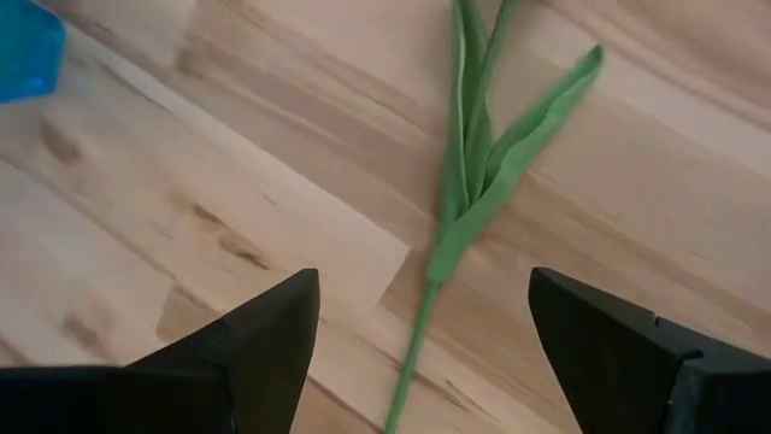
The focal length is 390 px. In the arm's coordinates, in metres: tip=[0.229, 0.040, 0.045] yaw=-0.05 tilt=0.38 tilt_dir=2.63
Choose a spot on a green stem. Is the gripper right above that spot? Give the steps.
Green stem: pixel (429, 300)
Going straight down, the gripper lands at: (464, 237)
Offset right in the image ≈ -0.015 m
Offset up in the image ≈ -0.030 m
Image right, in the arm's axes = (cos(yaw), sin(yaw)) = (cos(-0.05), sin(-0.05)) = (0.999, -0.050)
Image up, in the arm's axes = (-sin(yaw), cos(yaw)) = (0.050, 0.999)
Move = offset right × image right + offset up × image up = -0.015 × (0.999, -0.050) + (-0.030) × (0.050, 0.999) = (-0.016, -0.029) m
Goal = tip + move = (0.229, 0.040) + (-0.016, -0.029) = (0.213, 0.011) m
Distance to move = √((-0.016)² + (-0.029)²) = 0.033 m
Lined up (within 0.02 m)? 0.033 ≥ 0.02, so no
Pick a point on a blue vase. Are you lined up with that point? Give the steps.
Blue vase: pixel (30, 25)
Going straight down, the gripper lands at: (464, 237)
Offset right in the image ≈ -0.211 m
Offset up in the image ≈ 0.095 m
Image right, in the arm's axes = (cos(yaw), sin(yaw)) = (cos(-0.05), sin(-0.05)) = (0.999, -0.050)
Image up, in the arm's axes = (-sin(yaw), cos(yaw)) = (0.050, 0.999)
Move = offset right × image right + offset up × image up = -0.211 × (0.999, -0.050) + 0.095 × (0.050, 0.999) = (-0.206, 0.105) m
Goal = tip + move = (0.229, 0.040) + (-0.206, 0.105) = (0.023, 0.145) m
Distance to move = √((-0.206)² + 0.105²) = 0.231 m
Lined up (within 0.02 m)? 0.231 ≥ 0.02, so no
